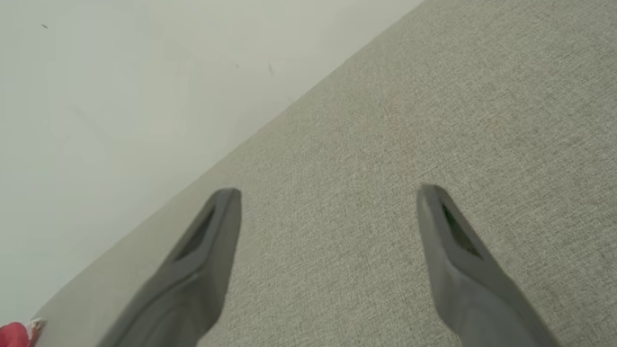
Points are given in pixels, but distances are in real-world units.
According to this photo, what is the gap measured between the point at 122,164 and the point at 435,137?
628 millimetres

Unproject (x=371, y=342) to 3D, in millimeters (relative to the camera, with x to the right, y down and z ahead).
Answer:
(30, 82, 209)

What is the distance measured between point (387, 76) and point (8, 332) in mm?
555

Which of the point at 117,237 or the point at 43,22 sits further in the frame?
the point at 117,237

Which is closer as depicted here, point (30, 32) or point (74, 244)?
point (30, 32)

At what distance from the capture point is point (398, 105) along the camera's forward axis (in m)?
0.315

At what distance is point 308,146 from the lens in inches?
14.57

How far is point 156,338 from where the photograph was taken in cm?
7.3

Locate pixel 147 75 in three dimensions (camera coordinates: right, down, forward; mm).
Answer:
(-235, -145, 673)

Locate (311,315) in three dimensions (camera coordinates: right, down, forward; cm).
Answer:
(0.2, 7.9, 24.4)

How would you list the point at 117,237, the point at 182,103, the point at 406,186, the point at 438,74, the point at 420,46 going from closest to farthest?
the point at 406,186 < the point at 438,74 < the point at 420,46 < the point at 182,103 < the point at 117,237

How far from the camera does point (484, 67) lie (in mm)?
275

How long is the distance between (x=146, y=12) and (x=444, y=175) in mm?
531

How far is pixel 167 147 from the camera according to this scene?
0.741 m

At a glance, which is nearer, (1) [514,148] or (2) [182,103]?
(1) [514,148]

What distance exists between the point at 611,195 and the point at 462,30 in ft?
0.644

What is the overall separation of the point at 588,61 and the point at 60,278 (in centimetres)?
97.7

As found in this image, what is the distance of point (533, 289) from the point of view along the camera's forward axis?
0.171 m

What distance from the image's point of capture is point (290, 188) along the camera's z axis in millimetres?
342

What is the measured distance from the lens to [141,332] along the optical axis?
0.239 feet

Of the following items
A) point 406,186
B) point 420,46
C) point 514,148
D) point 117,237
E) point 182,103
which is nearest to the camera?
point 514,148

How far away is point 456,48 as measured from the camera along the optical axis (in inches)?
12.39

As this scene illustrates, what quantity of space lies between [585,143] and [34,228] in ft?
2.977
